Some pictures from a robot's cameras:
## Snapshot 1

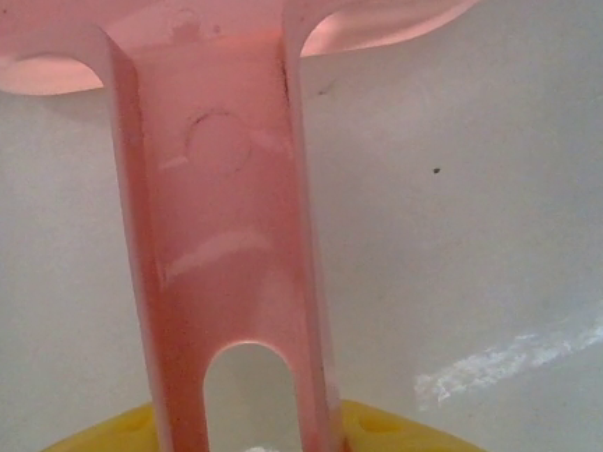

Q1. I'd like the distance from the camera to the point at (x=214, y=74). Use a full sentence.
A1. The photo places the point at (x=214, y=74) at a depth of 79 mm.

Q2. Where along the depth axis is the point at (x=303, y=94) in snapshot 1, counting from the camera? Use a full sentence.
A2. The point at (x=303, y=94) in snapshot 1 sits 112 mm from the camera.

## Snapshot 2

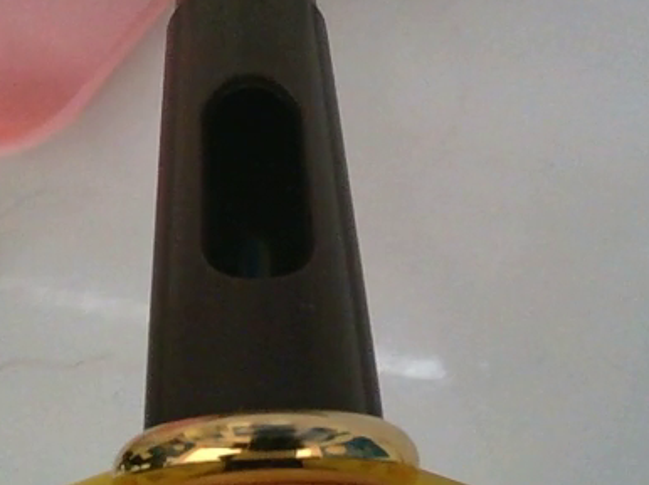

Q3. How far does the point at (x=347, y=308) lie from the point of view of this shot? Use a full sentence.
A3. The point at (x=347, y=308) appears at a camera distance of 74 mm.

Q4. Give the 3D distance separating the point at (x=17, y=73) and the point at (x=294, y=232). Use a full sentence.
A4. The point at (x=17, y=73) and the point at (x=294, y=232) sit about 179 mm from each other.

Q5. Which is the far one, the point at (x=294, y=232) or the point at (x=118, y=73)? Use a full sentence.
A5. Between the point at (x=294, y=232) and the point at (x=118, y=73), the greater distance from the camera belongs to the point at (x=118, y=73).

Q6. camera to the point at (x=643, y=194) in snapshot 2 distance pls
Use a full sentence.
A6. The distance from the camera to the point at (x=643, y=194) in snapshot 2 is 221 mm.

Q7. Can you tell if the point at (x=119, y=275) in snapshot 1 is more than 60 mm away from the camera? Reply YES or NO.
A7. YES

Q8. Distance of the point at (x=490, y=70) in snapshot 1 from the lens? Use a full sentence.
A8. The depth of the point at (x=490, y=70) in snapshot 1 is 112 mm.

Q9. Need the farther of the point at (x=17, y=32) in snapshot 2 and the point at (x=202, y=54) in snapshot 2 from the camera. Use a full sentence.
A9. Between the point at (x=17, y=32) in snapshot 2 and the point at (x=202, y=54) in snapshot 2, the greater distance from the camera belongs to the point at (x=17, y=32) in snapshot 2.

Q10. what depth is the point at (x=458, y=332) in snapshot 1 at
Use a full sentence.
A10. The depth of the point at (x=458, y=332) in snapshot 1 is 117 mm.

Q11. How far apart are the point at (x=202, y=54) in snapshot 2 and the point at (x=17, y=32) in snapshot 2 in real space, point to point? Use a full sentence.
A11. As the crow flies, the point at (x=202, y=54) in snapshot 2 to the point at (x=17, y=32) in snapshot 2 is 154 mm.

